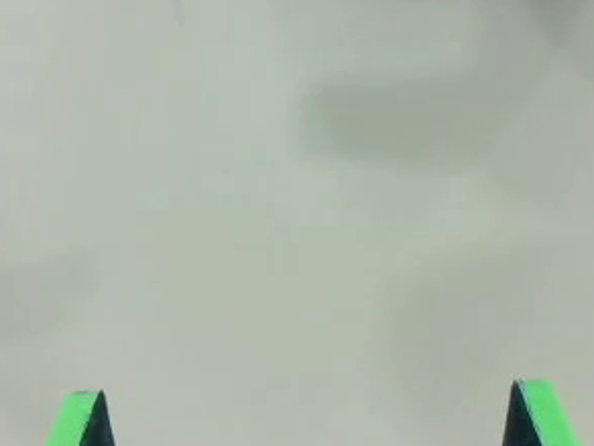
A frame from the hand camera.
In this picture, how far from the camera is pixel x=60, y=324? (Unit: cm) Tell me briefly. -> About 35.2 centimetres.
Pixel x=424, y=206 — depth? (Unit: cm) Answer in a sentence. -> Its depth is about 31.2 centimetres.
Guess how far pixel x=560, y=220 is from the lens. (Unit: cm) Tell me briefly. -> About 30.8 centimetres.
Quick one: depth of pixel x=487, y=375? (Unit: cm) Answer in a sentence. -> Its depth is about 33.7 centimetres.
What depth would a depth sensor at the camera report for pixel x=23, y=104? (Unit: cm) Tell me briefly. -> 31.5 centimetres or so.
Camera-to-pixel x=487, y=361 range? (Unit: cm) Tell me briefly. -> Roughly 33.4 centimetres.
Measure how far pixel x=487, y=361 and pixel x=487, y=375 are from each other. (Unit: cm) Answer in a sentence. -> I'd say 0.8 centimetres.
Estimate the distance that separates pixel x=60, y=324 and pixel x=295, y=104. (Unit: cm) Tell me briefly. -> Straight line: 16.1 centimetres.
